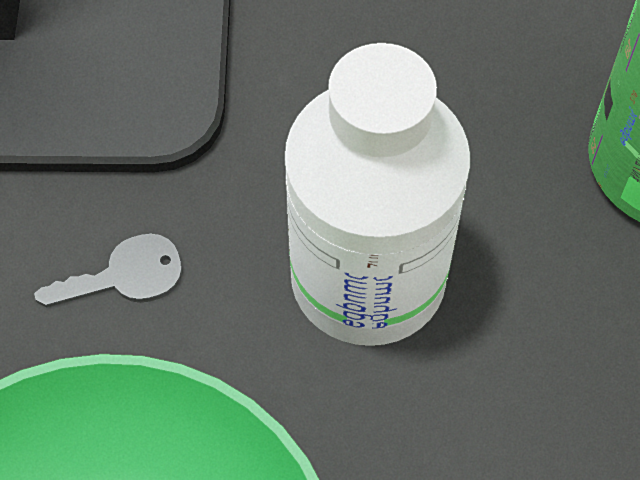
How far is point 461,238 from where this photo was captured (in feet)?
1.549

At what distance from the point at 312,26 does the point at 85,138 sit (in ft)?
0.339

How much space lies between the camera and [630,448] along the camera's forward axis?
435mm

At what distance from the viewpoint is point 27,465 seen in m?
0.414

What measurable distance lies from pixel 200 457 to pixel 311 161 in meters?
0.106

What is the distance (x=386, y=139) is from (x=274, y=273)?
121 mm

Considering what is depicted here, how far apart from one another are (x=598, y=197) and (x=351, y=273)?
4.87 inches

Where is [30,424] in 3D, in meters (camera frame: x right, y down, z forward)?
(-0.092, 0.059, 0.410)

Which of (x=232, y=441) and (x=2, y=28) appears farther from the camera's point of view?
(x=2, y=28)

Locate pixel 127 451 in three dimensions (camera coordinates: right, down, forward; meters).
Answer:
(-0.063, 0.069, 0.419)

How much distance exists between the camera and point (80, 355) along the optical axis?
0.451 meters

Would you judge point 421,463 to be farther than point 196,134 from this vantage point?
No

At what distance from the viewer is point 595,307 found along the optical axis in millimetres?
459

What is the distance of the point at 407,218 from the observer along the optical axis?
0.378m

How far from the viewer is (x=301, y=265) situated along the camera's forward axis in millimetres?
425

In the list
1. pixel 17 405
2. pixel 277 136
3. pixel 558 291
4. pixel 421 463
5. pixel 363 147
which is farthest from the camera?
pixel 277 136

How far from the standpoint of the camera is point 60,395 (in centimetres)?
40.8
